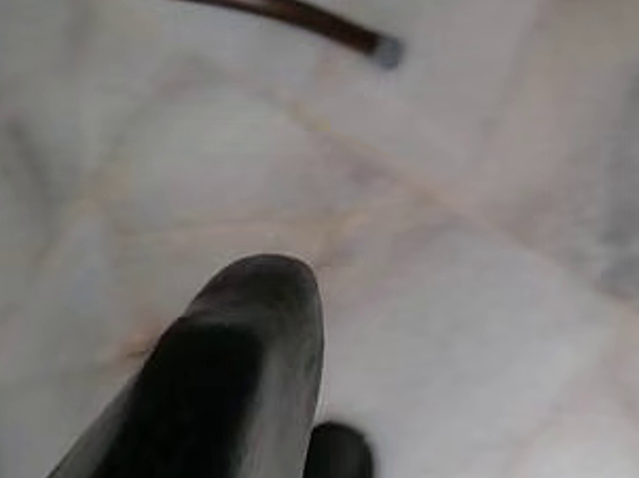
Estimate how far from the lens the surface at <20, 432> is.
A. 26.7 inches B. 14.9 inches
A.
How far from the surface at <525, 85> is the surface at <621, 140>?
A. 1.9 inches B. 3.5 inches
B.
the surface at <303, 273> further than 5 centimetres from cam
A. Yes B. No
A.
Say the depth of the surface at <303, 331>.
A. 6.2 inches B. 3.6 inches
B.
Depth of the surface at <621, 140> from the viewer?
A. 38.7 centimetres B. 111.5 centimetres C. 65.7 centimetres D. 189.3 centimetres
C.
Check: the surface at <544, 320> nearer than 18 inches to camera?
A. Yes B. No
B.
